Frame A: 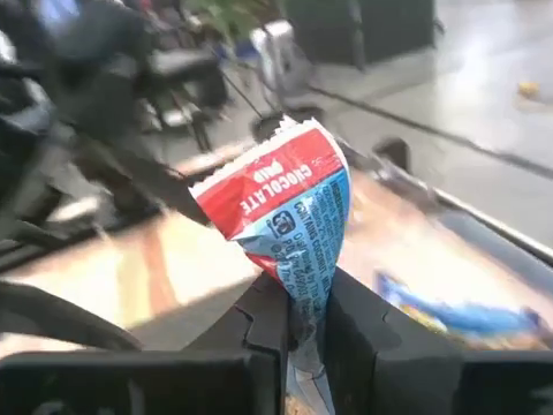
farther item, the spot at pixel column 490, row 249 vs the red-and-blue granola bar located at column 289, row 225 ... spot at pixel column 490, row 249
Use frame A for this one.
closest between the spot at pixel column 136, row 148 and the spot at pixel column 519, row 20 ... spot at pixel column 136, row 148
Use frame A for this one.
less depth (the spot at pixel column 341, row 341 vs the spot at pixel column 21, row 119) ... spot at pixel column 341, row 341
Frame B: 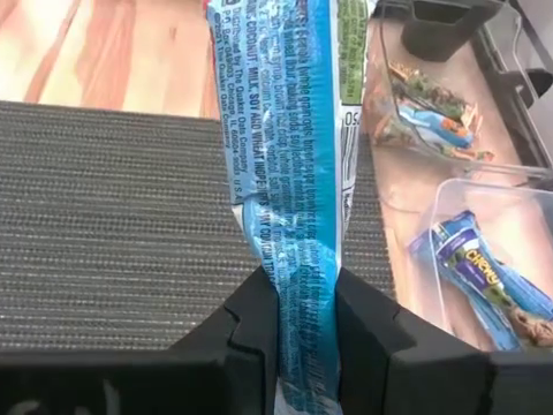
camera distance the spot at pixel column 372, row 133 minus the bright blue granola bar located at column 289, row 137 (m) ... 0.380
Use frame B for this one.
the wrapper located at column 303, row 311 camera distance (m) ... 0.089
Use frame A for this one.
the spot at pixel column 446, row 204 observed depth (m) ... 0.467
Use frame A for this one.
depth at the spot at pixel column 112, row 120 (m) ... 0.167
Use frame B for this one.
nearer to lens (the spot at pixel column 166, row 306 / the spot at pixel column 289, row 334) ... spot at pixel column 289, row 334
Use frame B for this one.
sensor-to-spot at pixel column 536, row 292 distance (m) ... 0.347
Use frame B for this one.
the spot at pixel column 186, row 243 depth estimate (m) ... 0.357
